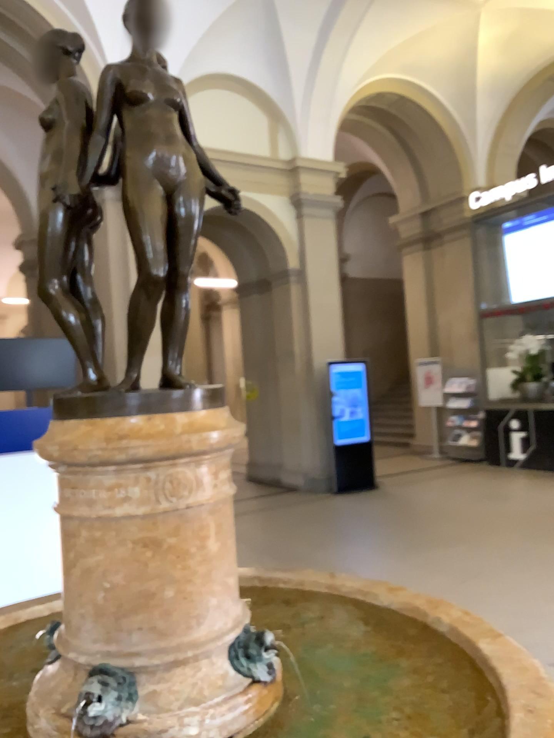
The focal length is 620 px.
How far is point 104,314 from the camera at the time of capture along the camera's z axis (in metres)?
1.62

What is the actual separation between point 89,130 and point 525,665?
67.2 inches

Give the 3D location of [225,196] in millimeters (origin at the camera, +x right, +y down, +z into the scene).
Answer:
(-148, -476, 1732)

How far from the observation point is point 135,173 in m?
1.47

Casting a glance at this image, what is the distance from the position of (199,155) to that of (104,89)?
28 cm

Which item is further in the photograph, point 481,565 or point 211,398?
point 481,565

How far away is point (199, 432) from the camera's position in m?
1.46

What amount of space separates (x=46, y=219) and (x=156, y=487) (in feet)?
2.36

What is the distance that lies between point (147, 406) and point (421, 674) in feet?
3.67

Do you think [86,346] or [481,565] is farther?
[481,565]

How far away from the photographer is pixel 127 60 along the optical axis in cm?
156

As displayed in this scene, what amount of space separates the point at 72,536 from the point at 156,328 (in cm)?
53

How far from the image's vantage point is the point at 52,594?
98.0 inches

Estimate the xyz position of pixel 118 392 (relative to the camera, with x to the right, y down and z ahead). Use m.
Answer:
(-0.38, 0.06, 1.48)

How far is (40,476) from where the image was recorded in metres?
4.59

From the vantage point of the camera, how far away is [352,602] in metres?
2.26

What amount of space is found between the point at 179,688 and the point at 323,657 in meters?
0.67

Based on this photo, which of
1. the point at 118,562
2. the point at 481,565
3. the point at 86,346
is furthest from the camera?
the point at 481,565

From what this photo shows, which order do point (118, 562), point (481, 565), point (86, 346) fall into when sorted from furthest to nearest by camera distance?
point (481, 565)
point (86, 346)
point (118, 562)

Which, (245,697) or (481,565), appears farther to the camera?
(481,565)

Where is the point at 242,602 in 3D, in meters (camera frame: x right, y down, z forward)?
(-0.09, 0.62, 1.64)

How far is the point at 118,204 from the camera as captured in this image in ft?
4.89

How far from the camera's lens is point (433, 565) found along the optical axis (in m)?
4.78
